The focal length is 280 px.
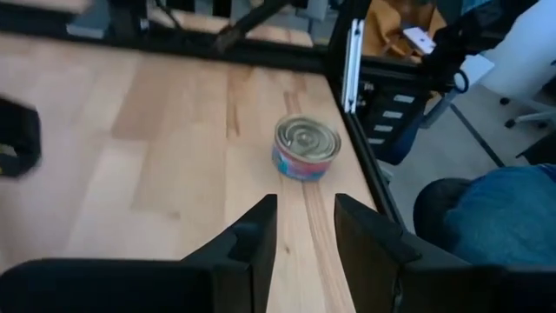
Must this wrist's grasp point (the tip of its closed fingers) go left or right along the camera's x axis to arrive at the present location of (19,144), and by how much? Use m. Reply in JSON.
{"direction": "left", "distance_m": 0.160}

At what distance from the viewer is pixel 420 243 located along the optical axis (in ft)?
0.222

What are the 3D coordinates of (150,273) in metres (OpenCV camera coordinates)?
(-0.016, 0.014, 0.035)

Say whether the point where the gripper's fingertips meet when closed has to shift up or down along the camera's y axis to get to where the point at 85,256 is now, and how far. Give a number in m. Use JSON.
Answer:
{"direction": "down", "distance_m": 0.066}

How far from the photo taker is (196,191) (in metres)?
0.314

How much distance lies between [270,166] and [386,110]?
1.170ft

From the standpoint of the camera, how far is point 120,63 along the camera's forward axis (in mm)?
433

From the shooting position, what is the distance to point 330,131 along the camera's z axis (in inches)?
14.39

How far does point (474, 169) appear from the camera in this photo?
1.617 metres

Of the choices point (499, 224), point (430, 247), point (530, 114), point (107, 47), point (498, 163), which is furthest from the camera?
point (530, 114)

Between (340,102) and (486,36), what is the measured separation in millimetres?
274

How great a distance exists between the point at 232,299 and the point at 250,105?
408mm

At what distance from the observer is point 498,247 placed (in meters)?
0.373

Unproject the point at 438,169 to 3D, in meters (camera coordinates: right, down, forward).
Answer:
(0.871, 0.052, 1.547)

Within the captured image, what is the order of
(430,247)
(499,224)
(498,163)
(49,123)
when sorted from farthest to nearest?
1. (498,163)
2. (499,224)
3. (49,123)
4. (430,247)

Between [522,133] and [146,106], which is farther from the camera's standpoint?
[522,133]

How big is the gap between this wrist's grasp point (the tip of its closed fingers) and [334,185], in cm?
26.0

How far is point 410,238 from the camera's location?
70 mm

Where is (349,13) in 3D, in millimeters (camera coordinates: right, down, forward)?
(113, -238, 456)

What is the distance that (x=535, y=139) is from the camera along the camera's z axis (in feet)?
6.542

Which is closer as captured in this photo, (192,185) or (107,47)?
(192,185)

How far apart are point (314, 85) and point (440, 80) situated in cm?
27.6

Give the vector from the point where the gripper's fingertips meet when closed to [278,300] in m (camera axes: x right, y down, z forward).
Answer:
(-0.012, 0.109, 0.146)

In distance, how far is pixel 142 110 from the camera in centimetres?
37.7

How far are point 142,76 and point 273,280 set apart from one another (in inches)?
13.91

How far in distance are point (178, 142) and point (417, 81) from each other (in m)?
0.476
